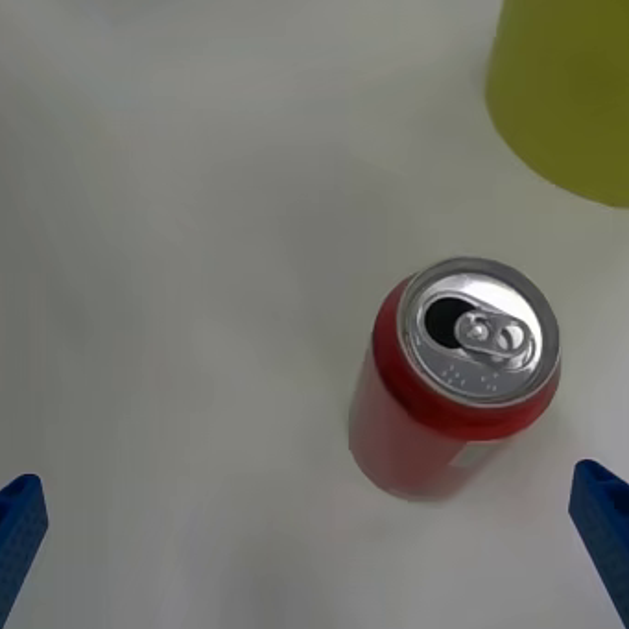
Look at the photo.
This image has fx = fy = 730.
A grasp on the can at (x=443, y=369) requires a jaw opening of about six centimetres.
